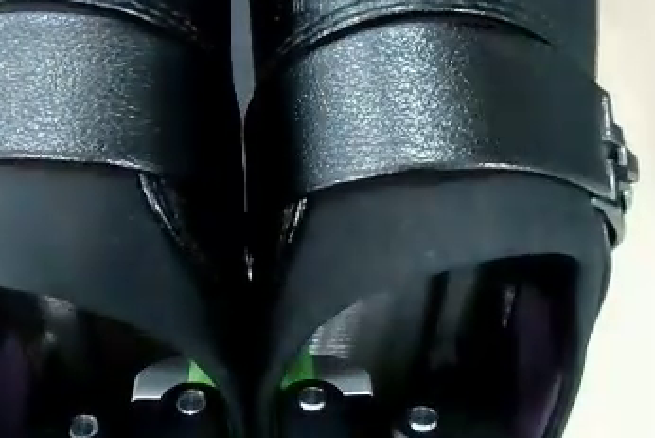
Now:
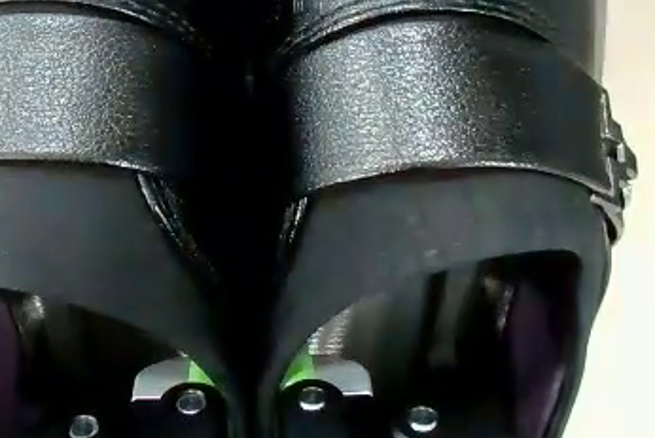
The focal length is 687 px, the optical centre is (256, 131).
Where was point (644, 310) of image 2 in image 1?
hidden
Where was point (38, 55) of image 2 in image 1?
moved
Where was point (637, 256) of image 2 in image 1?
hidden
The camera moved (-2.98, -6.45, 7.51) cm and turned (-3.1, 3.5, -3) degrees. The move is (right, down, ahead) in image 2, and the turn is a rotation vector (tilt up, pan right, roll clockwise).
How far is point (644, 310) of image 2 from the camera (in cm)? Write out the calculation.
Same point in image 1: hidden, so can't triangulate
Depth by eye ≈ 28.2 cm
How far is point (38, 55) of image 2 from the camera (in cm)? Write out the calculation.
Same point in image 1: it moved, so can't triangulate
Depth by eye ≈ 10.5 cm
